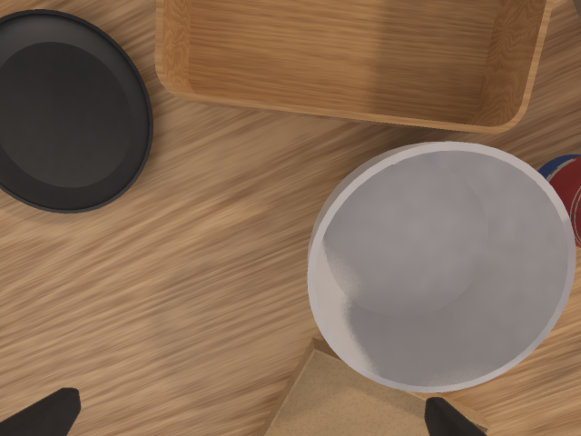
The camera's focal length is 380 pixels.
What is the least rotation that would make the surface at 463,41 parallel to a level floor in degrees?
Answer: 0°.
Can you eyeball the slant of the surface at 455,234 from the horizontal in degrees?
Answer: 0°.
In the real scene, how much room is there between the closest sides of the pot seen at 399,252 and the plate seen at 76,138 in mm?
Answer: 130mm.
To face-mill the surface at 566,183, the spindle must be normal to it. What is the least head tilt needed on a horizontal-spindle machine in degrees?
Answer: 0°.
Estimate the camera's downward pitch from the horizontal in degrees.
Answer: 76°.
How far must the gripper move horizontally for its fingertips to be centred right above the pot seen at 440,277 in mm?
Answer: 101mm.
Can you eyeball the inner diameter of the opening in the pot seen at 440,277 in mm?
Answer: 150mm.
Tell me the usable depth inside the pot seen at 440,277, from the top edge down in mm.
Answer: 68mm.
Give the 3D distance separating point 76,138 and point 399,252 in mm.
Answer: 258mm.
